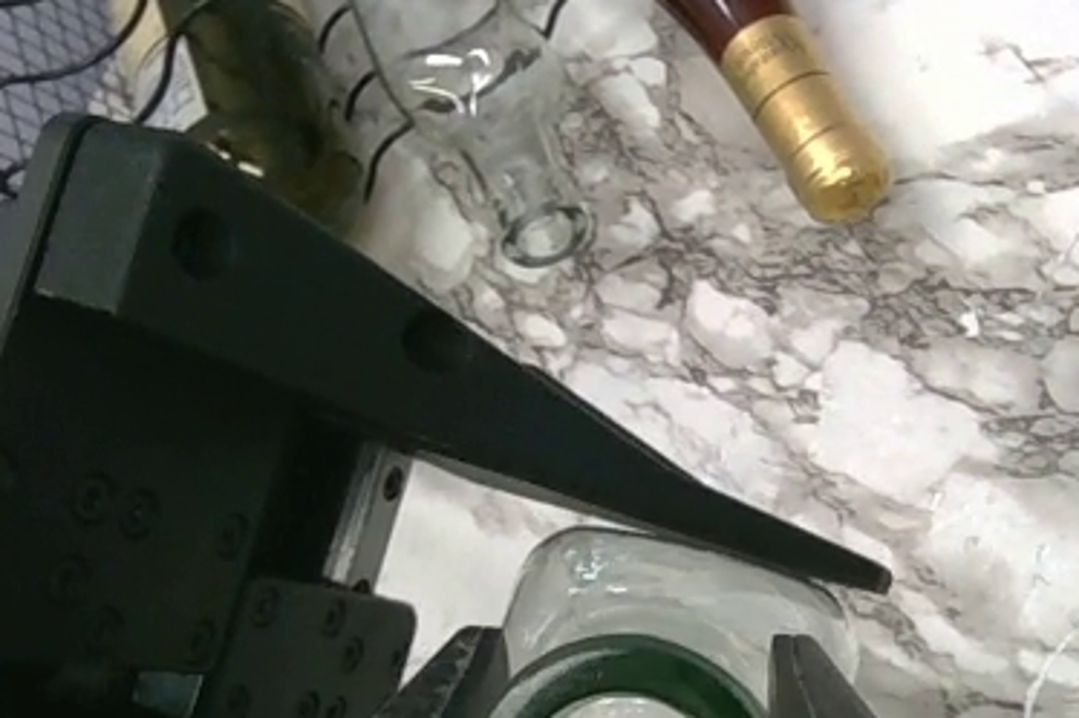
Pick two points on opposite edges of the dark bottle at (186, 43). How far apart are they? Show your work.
Physical size ≈ 7.3 cm
Edge pixels: (119, 69), (298, 2)
Apparent size = sqrt((298 - 119)^2 + (69 - 2)^2) = 191 px
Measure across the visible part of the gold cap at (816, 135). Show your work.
Physical size ≈ 6.9 cm
Edge pixels: (749, 26), (864, 213)
Apparent size = sqrt((864 - 749)^2 + (213 - 26)^2) = 220 px
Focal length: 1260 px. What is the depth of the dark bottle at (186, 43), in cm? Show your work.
Depth = focal length * physical size / apparent size = 1260 * 7.3 / 191 = 48.2 cm
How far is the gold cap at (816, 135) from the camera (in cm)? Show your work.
Depth = focal length * physical size / apparent size = 1260 * 6.9 / 220 = 39.5 cm
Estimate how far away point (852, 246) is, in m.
0.41
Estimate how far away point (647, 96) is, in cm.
46.4
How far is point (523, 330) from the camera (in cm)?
46.7
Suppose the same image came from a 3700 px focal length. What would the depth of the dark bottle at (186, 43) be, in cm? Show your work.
Depth = focal length * physical size / apparent size = 3700 * 7.3 / 191 = 141.4 cm
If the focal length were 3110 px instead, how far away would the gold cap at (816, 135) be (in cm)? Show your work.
Depth = focal length * physical size / apparent size = 3110 * 6.9 / 220 = 97.5 cm
